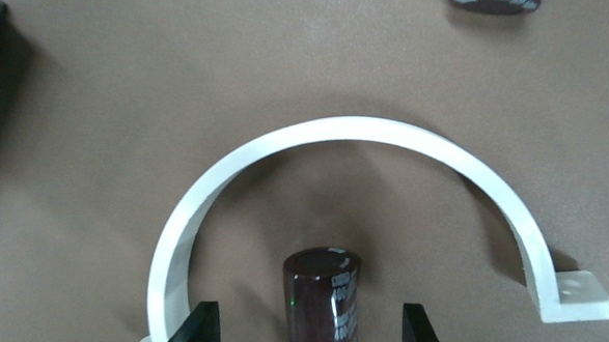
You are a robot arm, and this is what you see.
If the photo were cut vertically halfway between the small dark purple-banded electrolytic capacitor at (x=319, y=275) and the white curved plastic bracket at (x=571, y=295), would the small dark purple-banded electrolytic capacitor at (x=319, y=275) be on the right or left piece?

left

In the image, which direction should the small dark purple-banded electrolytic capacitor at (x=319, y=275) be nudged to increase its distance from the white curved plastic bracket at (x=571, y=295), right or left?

left

